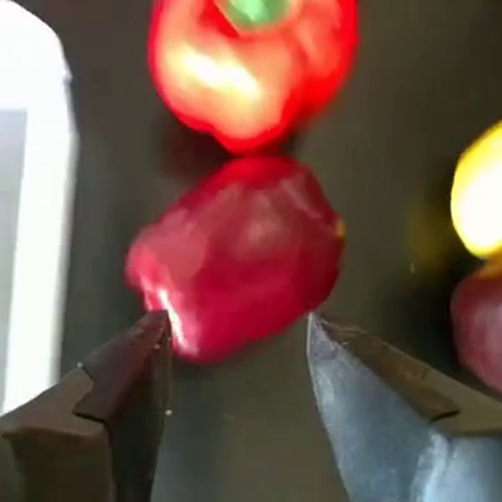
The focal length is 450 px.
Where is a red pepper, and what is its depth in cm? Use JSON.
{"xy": [233, 264], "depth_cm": 16.5}
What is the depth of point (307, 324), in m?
0.219
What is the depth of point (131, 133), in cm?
23.1
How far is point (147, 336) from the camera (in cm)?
8.6
